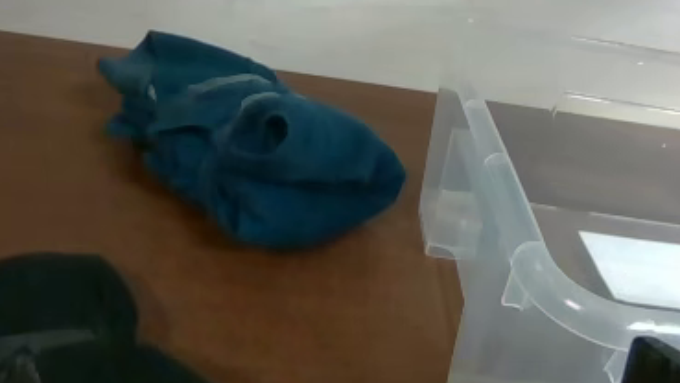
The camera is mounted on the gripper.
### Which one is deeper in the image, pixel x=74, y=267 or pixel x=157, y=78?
pixel x=157, y=78

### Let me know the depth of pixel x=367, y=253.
approximately 39.7 centimeters

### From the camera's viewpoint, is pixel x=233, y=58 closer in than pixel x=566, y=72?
no

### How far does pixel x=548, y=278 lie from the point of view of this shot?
approximately 17.9 centimeters

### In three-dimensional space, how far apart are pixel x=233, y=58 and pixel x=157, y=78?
approximately 6.0 centimeters

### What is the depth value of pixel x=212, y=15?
approximately 59.5 centimeters

